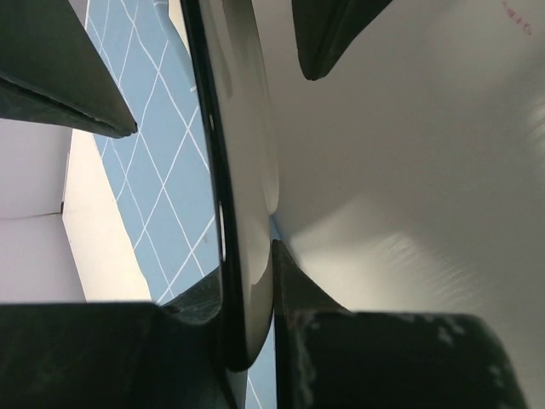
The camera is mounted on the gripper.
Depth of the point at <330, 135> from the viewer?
18.1 cm
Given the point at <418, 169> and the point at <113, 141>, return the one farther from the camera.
the point at <113, 141>
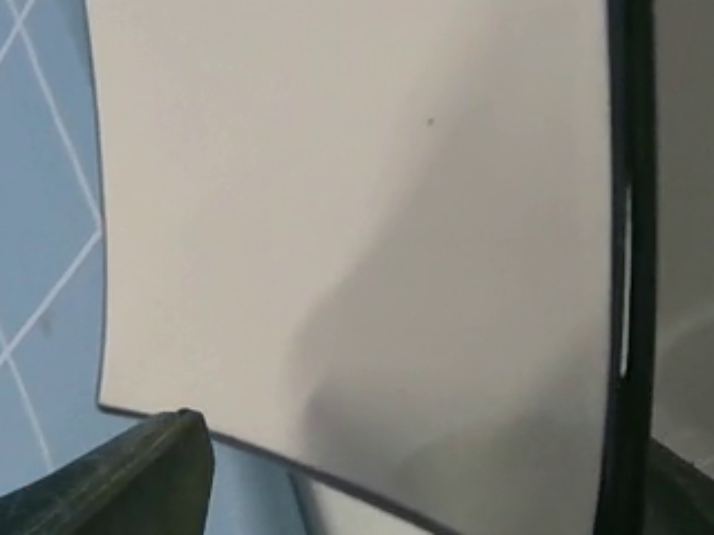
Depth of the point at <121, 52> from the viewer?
25.4 cm
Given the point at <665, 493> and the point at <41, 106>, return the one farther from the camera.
the point at <41, 106>
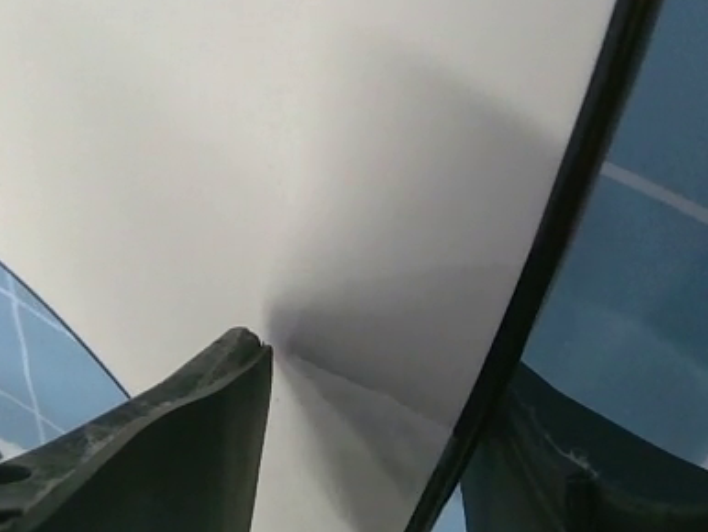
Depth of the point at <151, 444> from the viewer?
8.7 cm
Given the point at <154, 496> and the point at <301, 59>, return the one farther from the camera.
the point at <301, 59>
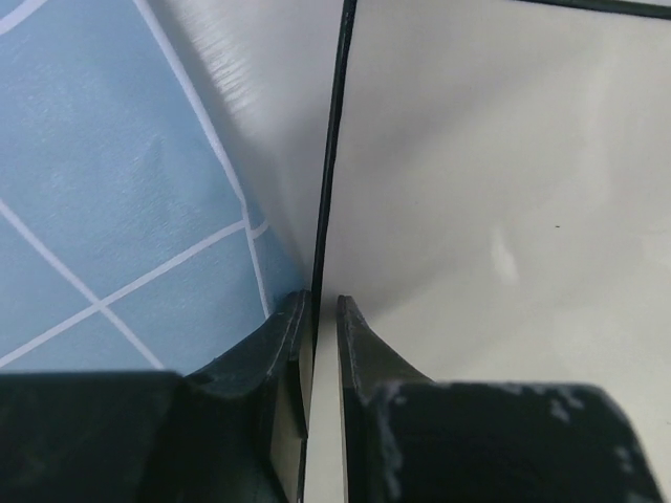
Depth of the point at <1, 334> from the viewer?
14.4 cm
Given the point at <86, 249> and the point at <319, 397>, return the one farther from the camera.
the point at <319, 397>
